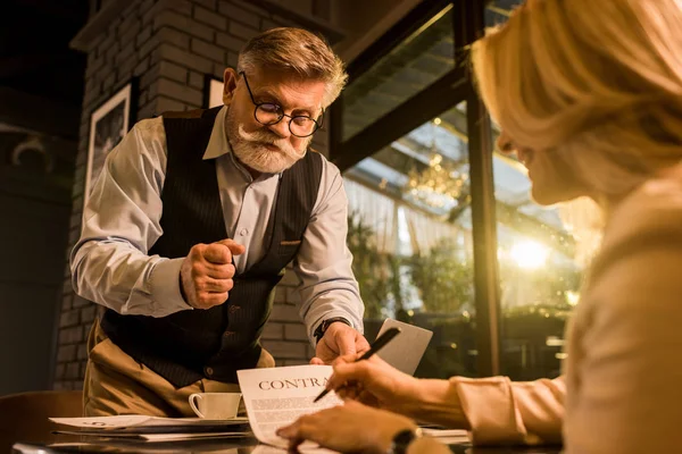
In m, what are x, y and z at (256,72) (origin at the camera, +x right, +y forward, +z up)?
(-0.20, 1.48, 0.37)

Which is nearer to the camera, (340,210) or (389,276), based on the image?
(340,210)

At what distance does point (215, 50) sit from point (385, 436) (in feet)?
9.77

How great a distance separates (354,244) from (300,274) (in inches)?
101

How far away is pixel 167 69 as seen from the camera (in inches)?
119

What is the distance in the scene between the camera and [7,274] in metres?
5.86

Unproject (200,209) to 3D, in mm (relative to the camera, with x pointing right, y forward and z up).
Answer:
(-319, 1428, 40)

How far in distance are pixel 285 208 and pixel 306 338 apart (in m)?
1.89

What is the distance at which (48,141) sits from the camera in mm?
5461

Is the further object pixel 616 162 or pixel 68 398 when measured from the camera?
pixel 68 398

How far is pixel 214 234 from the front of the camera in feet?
4.70

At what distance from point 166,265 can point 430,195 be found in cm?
298

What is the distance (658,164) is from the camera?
55 cm

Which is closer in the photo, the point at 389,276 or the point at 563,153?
the point at 563,153

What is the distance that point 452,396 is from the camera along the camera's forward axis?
822 millimetres

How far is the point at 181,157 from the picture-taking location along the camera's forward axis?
145cm

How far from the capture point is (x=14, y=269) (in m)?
5.89

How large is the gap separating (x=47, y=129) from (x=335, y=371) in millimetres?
4731

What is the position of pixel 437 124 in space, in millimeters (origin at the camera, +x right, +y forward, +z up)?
(554, 3623, 594)

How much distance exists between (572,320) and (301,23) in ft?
11.1

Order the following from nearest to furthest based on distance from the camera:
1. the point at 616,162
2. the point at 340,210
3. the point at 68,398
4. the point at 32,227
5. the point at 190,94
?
the point at 616,162 < the point at 68,398 < the point at 340,210 < the point at 190,94 < the point at 32,227

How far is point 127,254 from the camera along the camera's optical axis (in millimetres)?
1219

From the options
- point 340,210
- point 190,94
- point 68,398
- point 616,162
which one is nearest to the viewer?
point 616,162
